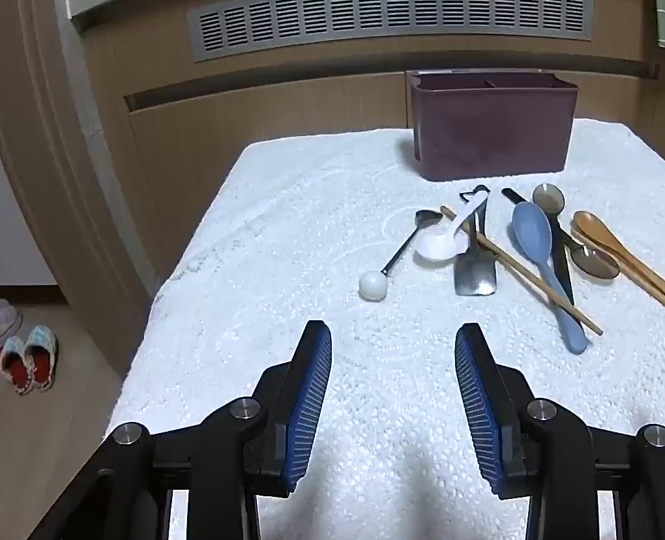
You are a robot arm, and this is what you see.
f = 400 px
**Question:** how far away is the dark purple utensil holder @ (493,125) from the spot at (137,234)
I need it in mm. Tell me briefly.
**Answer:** Roughly 633 mm.

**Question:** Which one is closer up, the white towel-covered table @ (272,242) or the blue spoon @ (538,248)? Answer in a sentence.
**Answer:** That's the blue spoon.

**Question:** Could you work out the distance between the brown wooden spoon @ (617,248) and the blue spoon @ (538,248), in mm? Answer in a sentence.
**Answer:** It comes to 76 mm.

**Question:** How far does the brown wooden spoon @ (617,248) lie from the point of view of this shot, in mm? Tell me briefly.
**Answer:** Depth: 284 mm.

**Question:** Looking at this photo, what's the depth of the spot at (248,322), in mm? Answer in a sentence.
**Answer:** It's about 296 mm away.

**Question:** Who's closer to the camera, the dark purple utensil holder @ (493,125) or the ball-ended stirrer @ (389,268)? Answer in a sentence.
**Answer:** Pretty sure it's the ball-ended stirrer.

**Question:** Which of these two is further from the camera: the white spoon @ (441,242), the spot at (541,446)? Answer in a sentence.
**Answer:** The white spoon @ (441,242) lies farther out.

